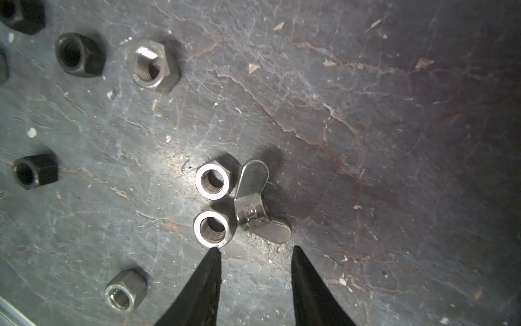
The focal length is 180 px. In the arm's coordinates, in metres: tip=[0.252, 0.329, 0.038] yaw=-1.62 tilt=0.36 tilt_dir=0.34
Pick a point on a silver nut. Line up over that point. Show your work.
Silver nut: pixel (125, 290)
Spot straight below the gripper: (258, 238)
Gap right in the image ~ -0.093 m
Gap up in the image ~ -0.042 m
Image right, in the arm's axes = (cos(yaw), sin(yaw)) = (cos(-1.62), sin(-1.62)) = (-0.049, -0.999)
Image up, in the arm's axes = (-sin(yaw), cos(yaw)) = (0.999, -0.049)
Move = gap right * image right + gap up * image up = -0.093 * (-0.049, -0.999) + (-0.042) * (0.999, -0.049) = (-0.037, 0.095) m
New position = tip + move = (0.252, 0.329) + (-0.037, 0.095) = (0.215, 0.424) m
Distance to move = sqrt((-0.037)**2 + 0.095**2) = 0.102 m
Lined up to begin with (within 0.02 m)? 0.102 >= 0.02, so no
